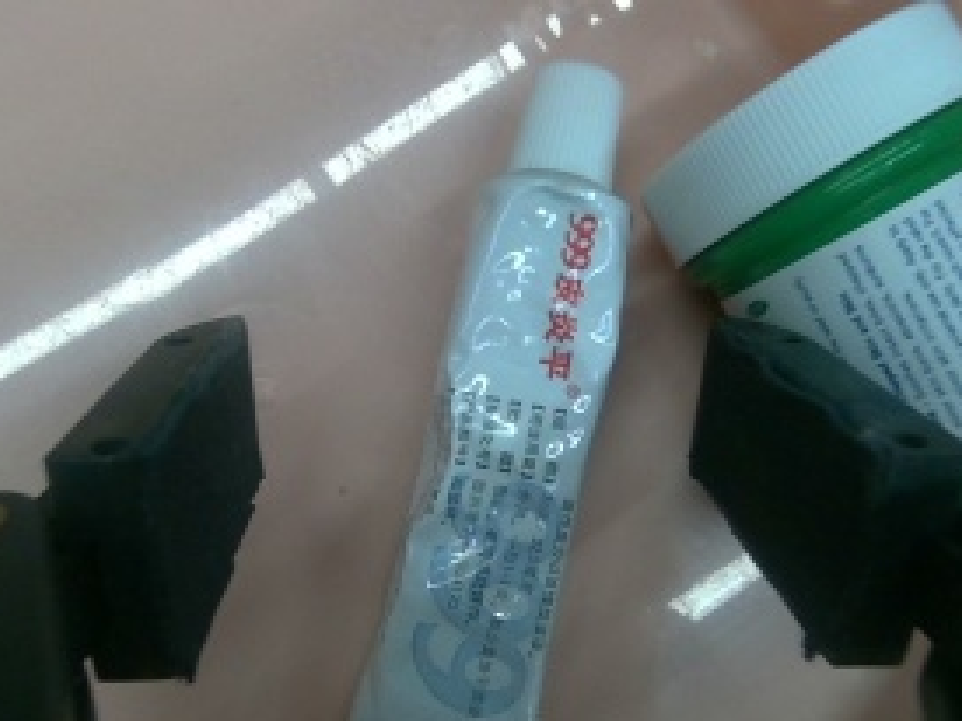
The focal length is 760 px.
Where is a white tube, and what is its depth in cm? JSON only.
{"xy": [508, 435], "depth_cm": 9.8}
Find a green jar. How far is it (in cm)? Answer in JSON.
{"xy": [918, 246], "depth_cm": 8.1}
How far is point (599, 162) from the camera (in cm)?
10.2
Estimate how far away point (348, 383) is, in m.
0.115
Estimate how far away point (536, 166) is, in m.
0.101
